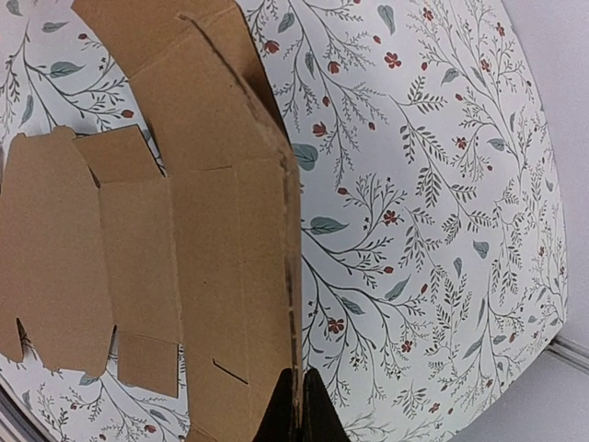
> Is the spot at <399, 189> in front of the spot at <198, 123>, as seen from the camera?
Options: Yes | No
No
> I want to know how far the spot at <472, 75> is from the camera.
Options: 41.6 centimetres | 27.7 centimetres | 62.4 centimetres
27.7 centimetres
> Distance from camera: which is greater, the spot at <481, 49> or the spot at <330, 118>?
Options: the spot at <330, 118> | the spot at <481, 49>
the spot at <481, 49>
